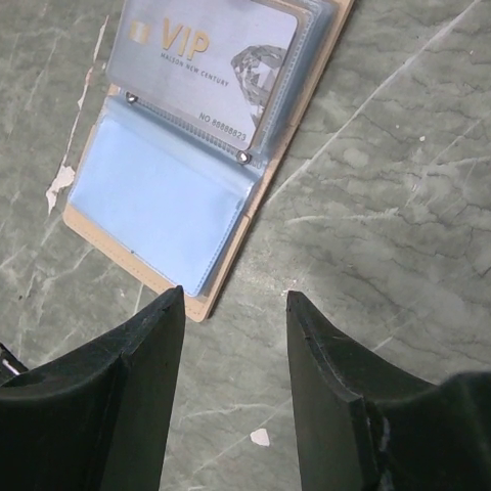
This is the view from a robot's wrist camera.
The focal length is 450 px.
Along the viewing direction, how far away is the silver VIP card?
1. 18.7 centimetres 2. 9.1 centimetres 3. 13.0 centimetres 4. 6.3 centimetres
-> 1. 18.7 centimetres
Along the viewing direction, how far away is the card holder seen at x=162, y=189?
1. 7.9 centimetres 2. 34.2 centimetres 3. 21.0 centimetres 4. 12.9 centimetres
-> 3. 21.0 centimetres
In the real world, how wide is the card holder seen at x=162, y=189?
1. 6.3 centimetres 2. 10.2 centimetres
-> 1. 6.3 centimetres
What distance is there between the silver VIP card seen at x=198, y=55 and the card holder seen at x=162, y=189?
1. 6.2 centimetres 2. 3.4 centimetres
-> 1. 6.2 centimetres
